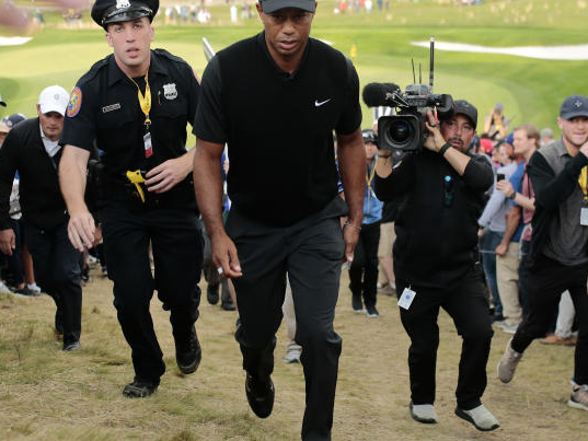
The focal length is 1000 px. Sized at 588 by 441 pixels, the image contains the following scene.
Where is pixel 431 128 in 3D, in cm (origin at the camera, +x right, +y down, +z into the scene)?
(90, -60, 645)

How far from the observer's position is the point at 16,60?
79.8 feet

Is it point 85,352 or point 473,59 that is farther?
point 473,59

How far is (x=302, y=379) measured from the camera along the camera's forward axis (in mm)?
8103

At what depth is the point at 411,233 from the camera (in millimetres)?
6706

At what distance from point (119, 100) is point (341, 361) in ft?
14.3

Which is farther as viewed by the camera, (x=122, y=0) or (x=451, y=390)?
(x=451, y=390)

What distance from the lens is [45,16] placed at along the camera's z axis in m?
1.94

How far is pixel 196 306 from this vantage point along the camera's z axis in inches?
246

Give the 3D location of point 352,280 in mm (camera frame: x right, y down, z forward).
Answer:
(721, 747, 12438)

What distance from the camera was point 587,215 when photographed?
7.70 meters

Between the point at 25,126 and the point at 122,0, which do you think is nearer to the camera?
the point at 122,0

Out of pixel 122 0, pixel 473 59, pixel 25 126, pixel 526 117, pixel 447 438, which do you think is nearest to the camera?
pixel 122 0

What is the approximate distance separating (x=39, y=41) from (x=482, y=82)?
1273 cm

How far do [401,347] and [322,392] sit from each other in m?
5.41

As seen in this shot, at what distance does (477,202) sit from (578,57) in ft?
84.9

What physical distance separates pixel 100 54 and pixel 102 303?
15.5 meters

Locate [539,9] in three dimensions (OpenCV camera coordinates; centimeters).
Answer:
(855, -737, 3457)

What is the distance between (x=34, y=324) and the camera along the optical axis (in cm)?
871

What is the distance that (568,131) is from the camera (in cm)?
775

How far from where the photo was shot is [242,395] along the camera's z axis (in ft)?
21.9

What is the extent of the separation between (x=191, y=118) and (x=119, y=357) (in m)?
2.25

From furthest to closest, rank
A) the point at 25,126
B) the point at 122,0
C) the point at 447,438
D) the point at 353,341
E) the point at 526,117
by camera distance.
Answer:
1. the point at 526,117
2. the point at 353,341
3. the point at 25,126
4. the point at 447,438
5. the point at 122,0
